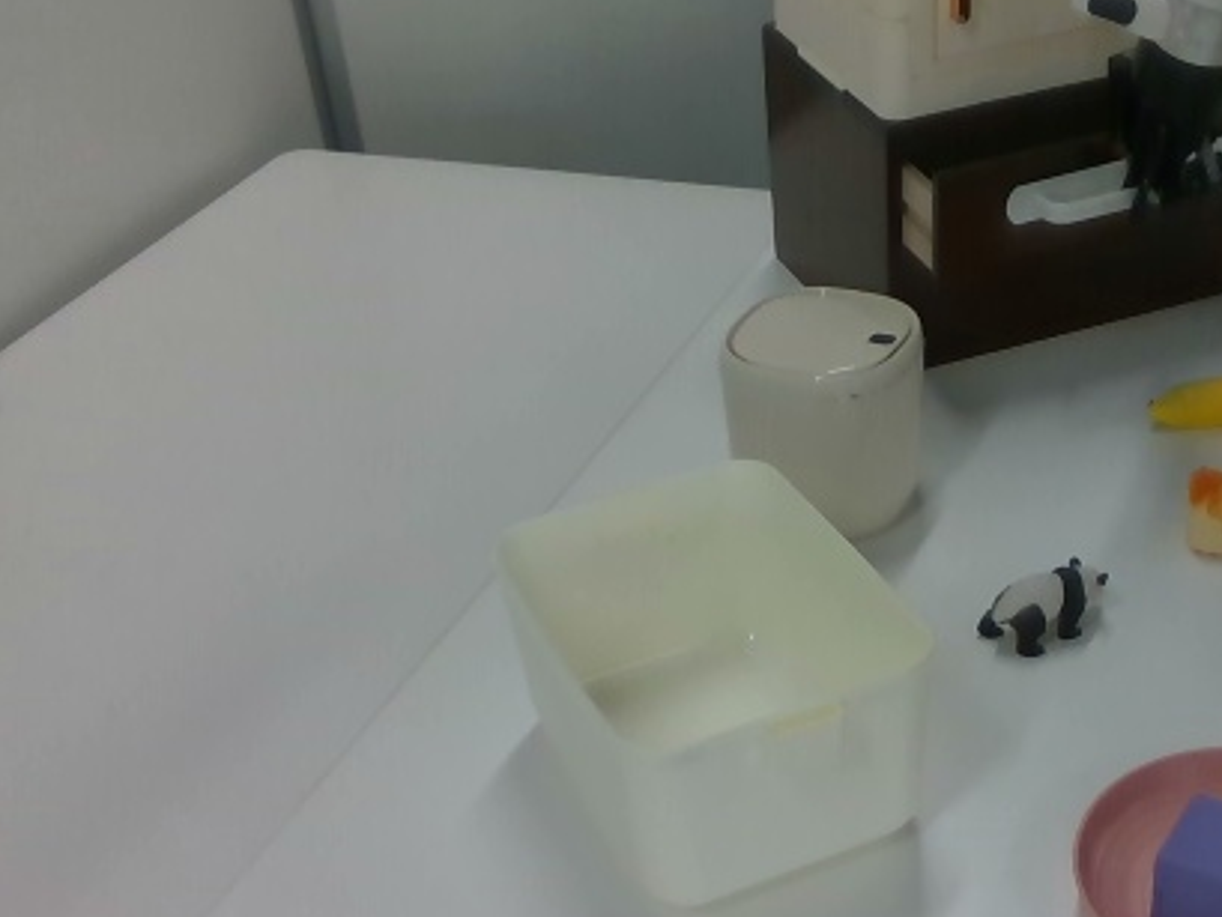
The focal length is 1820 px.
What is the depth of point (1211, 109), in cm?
122.1
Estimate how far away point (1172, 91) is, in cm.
120.8
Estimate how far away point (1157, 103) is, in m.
1.224
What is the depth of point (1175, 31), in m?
1.160
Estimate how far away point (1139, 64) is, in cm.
122.2
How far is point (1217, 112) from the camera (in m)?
1.227
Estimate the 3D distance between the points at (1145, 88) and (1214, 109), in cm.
4.8
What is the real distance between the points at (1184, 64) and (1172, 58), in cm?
0.9
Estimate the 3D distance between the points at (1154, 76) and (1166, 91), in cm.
1.3
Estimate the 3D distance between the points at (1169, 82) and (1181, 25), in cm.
5.5
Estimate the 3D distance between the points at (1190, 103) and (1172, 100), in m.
0.012
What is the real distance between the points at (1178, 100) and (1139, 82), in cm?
3.2
